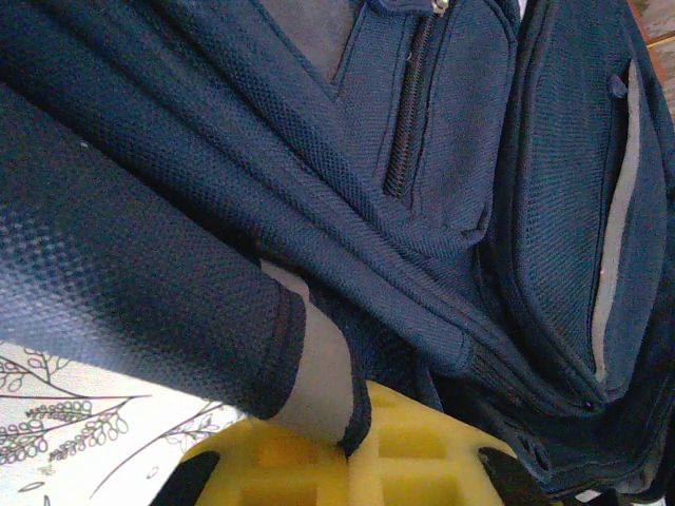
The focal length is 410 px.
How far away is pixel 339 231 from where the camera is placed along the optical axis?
100 mm

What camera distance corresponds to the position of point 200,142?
0.08m

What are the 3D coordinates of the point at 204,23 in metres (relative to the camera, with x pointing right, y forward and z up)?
(-0.027, 0.081, 0.046)

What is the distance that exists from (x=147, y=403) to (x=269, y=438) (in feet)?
0.24

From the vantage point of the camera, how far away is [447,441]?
66 millimetres

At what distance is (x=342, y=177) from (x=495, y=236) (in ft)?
0.27

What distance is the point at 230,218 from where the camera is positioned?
86 mm

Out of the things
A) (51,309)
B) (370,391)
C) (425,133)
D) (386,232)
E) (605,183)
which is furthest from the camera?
(605,183)

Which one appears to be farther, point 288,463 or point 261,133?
point 261,133

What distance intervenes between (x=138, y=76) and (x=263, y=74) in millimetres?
26

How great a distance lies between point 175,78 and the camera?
79mm

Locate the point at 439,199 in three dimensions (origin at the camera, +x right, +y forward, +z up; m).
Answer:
(0.033, 0.137, 0.018)

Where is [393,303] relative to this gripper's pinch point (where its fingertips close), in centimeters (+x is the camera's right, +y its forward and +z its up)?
(1.2, 1.6, 2.1)

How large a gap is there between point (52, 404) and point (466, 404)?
0.404 ft

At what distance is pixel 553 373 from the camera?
0.532ft

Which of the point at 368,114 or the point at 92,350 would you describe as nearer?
the point at 92,350

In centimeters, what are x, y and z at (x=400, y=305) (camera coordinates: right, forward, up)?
(1.6, 11.2, -1.4)

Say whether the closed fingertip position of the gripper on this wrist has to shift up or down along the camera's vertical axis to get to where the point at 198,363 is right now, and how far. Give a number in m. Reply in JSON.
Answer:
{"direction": "up", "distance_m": 0.018}

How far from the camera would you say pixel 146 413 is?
0.416 ft

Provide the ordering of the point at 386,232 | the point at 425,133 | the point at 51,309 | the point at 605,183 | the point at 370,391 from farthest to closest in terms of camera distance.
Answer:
the point at 605,183
the point at 425,133
the point at 386,232
the point at 370,391
the point at 51,309

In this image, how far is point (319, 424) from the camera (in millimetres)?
66

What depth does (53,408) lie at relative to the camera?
0.11 m

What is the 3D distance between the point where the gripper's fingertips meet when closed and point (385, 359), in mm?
28

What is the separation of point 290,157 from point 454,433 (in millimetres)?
67

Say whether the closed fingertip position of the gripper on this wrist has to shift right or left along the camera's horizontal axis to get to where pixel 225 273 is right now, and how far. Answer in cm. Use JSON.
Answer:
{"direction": "left", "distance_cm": 2.0}

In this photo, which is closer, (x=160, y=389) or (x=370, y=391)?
(x=370, y=391)
